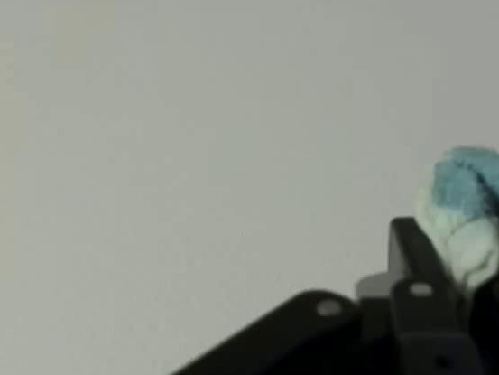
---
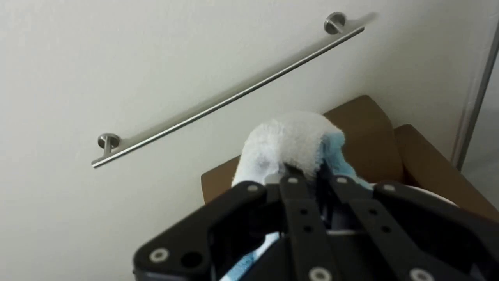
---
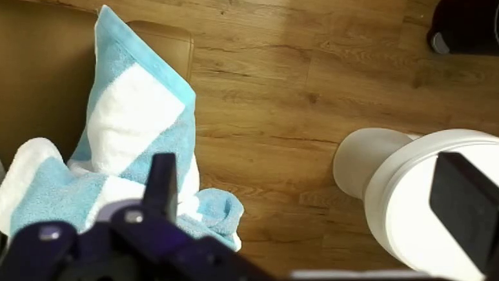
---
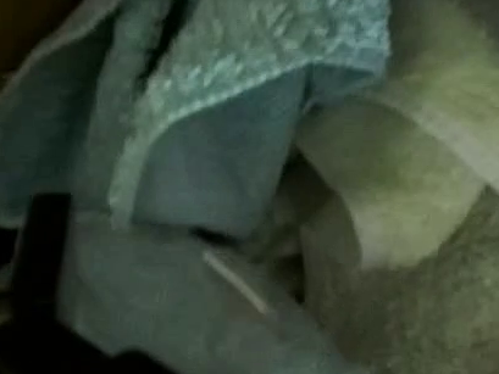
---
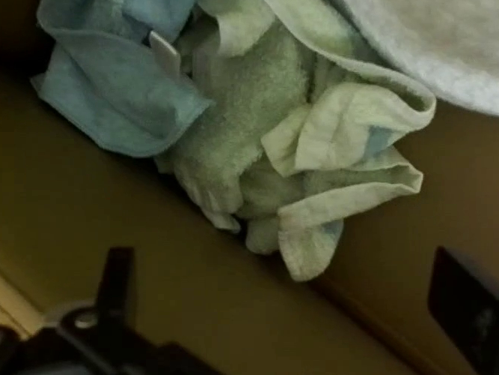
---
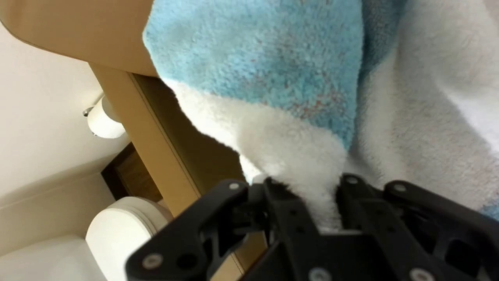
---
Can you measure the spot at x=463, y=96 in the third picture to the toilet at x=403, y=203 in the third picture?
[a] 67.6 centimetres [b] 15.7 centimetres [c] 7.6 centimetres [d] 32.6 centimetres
[a]

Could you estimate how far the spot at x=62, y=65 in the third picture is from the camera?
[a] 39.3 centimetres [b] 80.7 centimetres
[b]

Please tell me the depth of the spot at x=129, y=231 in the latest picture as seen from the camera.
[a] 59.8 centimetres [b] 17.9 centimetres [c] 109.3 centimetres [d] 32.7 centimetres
[c]

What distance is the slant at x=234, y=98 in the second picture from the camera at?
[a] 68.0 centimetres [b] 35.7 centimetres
[a]

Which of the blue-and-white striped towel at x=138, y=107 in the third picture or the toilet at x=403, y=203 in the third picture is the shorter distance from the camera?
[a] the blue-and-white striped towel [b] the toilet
[a]

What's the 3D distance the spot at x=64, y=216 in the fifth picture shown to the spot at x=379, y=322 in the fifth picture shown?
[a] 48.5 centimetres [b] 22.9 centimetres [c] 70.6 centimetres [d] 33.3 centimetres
[b]

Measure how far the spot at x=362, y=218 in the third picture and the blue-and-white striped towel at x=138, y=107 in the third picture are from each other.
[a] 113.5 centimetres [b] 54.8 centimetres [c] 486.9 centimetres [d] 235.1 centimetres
[a]

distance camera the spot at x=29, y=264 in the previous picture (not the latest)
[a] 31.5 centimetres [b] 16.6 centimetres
[b]

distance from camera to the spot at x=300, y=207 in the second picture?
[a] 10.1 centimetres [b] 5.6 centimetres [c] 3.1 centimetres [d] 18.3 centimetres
[a]

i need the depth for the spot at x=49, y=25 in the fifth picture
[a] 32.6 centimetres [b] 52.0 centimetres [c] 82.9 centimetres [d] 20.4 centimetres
[a]

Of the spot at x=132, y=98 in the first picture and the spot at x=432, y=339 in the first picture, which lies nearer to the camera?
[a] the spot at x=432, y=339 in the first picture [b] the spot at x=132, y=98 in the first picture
[a]

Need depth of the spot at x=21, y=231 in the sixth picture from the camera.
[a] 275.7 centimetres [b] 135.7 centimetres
[b]

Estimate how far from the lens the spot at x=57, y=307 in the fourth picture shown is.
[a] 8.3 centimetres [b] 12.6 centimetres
[b]

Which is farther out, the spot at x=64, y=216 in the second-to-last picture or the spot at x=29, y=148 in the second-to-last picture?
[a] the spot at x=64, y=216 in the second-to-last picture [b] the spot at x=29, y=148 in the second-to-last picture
[b]

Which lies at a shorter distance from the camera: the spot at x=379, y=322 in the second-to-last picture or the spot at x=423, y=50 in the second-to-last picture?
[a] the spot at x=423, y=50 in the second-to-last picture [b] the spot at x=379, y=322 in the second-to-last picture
[a]

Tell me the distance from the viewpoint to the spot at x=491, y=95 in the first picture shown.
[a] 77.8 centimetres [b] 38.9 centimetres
[a]

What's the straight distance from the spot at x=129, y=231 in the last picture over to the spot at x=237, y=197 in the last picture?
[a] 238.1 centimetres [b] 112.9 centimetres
[b]

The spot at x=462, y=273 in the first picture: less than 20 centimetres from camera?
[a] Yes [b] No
[a]

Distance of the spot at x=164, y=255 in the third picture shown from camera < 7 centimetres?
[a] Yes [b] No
[b]

